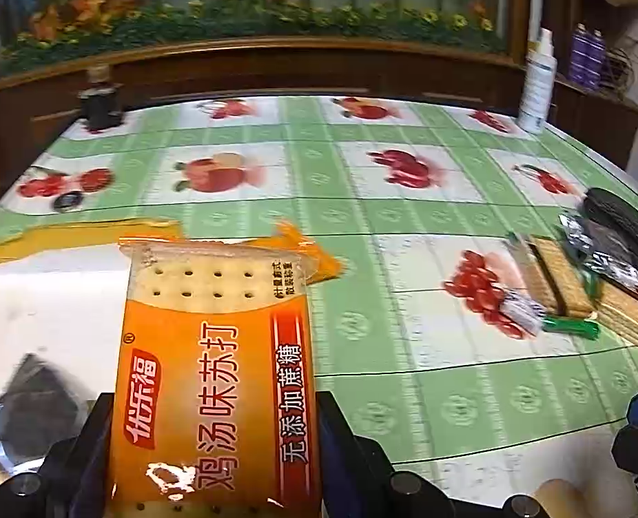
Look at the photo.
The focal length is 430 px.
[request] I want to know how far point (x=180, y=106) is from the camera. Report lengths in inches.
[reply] Approx. 23.3 inches.
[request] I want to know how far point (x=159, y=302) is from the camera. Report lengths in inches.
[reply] Approx. 4.5 inches.
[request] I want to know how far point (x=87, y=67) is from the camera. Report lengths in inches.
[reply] Approx. 40.7 inches.
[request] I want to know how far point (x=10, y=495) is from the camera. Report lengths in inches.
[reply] Approx. 2.2 inches.
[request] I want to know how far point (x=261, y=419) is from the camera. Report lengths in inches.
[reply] Approx. 4.0 inches.
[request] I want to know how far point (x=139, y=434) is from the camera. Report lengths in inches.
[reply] Approx. 3.5 inches.
